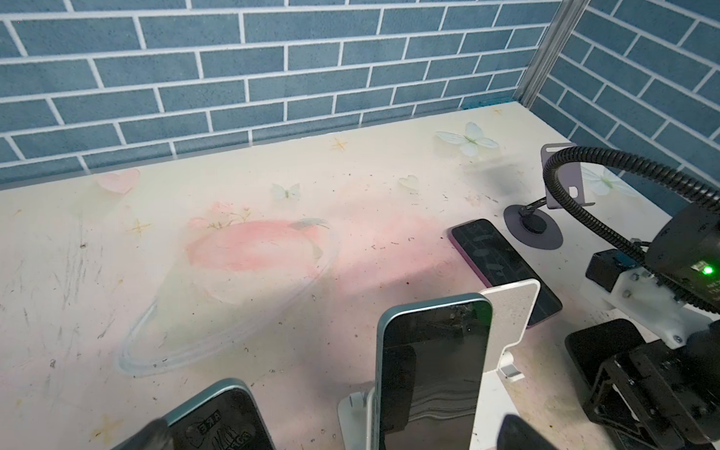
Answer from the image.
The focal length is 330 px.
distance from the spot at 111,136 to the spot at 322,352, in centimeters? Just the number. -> 42.3
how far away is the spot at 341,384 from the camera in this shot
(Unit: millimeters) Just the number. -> 322
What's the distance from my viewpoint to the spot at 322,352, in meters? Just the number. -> 0.338
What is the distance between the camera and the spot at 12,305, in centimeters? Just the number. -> 31.0
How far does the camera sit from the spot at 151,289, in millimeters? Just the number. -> 348
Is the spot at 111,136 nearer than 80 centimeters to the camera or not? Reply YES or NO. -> YES.
